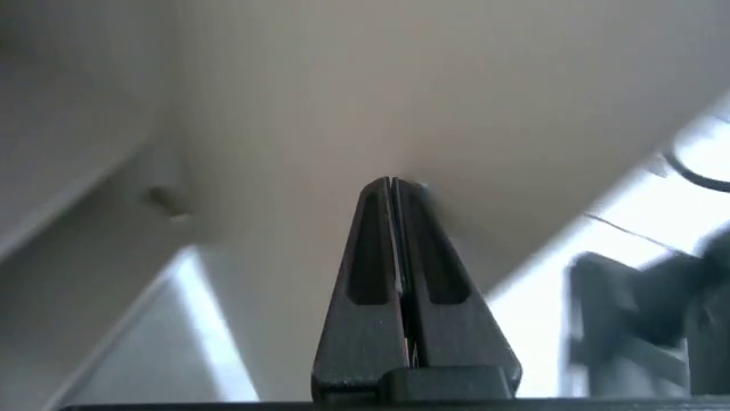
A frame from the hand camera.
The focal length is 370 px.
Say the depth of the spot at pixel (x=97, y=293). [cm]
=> 50.2 cm
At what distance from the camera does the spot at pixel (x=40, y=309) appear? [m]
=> 0.461 m
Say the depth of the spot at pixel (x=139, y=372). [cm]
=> 63.1 cm
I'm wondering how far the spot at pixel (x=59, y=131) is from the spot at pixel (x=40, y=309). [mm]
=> 258 mm
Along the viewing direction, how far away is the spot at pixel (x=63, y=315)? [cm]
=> 47.0 cm
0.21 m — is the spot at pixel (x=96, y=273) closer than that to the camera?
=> No
